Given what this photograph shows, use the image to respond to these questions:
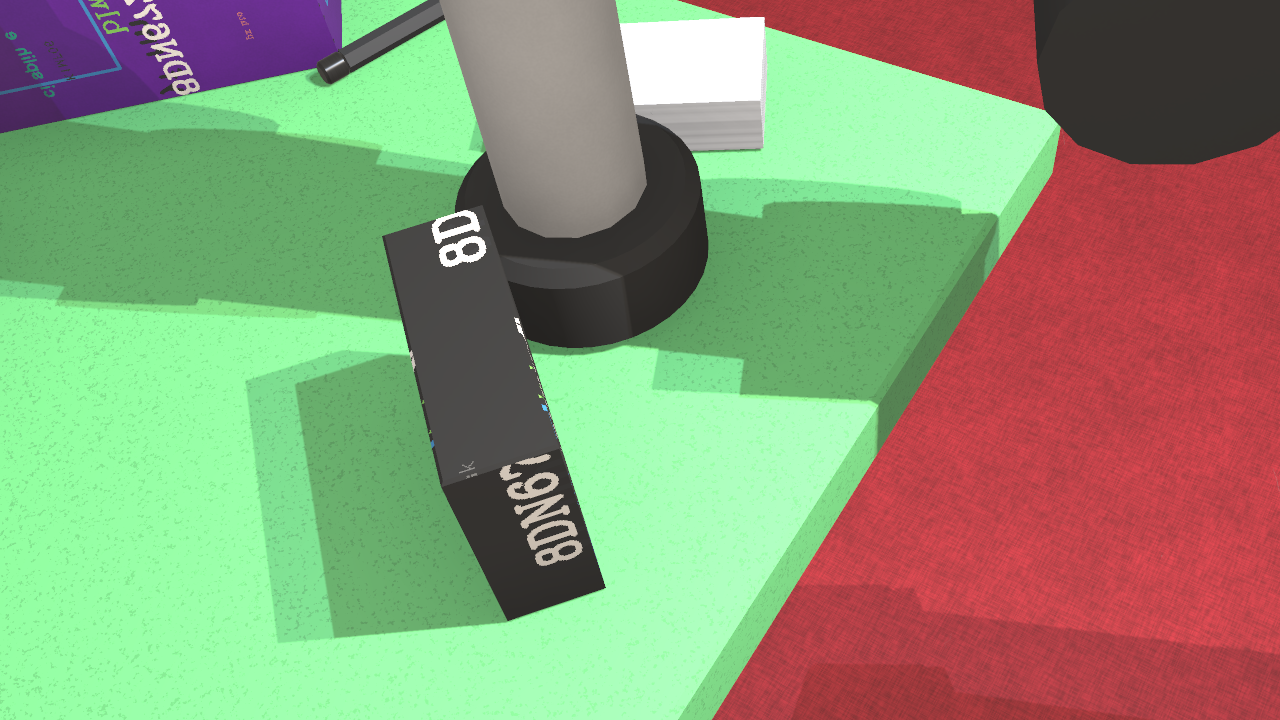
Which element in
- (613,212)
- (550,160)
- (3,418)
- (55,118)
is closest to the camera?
(550,160)

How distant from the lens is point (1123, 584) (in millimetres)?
1030

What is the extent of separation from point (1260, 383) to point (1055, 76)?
100.9 centimetres

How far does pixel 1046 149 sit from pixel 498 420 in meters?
0.225

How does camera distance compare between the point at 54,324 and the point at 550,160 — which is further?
the point at 54,324

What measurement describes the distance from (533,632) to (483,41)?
0.148 m

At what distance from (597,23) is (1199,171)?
116.1 cm

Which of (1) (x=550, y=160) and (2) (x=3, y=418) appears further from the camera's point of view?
(2) (x=3, y=418)

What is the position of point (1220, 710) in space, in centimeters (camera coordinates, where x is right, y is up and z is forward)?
(45.0, -27.2, 95.8)

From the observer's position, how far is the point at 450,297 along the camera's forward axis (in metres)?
0.297

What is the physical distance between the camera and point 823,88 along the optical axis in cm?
42.5

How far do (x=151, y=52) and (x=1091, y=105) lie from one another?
0.342m

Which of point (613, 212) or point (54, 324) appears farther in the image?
point (54, 324)

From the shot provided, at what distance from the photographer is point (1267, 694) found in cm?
96.0

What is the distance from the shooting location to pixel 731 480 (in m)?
0.335

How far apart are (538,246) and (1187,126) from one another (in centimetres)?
17.1

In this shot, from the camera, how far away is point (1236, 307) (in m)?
1.182

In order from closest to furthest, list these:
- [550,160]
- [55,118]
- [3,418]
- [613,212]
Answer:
[550,160]
[613,212]
[3,418]
[55,118]

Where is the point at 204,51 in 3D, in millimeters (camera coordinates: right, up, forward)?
(-160, 113, 454)

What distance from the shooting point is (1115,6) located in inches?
9.12

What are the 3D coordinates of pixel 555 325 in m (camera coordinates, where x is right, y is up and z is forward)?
(-0.024, 0.010, 0.358)

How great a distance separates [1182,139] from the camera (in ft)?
0.834

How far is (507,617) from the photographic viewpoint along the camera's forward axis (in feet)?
1.038
